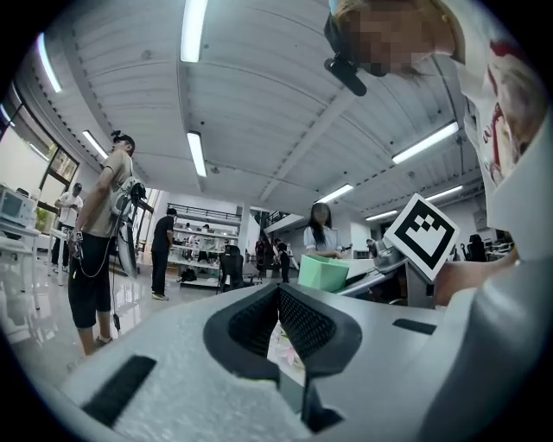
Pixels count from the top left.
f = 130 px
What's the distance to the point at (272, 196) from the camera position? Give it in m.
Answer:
Around 4.186 m.
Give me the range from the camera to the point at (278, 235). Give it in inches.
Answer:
I'd estimate 236.0 in.
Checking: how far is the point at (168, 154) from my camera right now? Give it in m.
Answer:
2.261 m or so.
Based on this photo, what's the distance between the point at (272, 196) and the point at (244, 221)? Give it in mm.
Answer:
Around 1197 mm, point to point.
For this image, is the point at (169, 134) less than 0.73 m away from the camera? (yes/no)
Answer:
No
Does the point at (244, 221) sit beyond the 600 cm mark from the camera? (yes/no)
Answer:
No
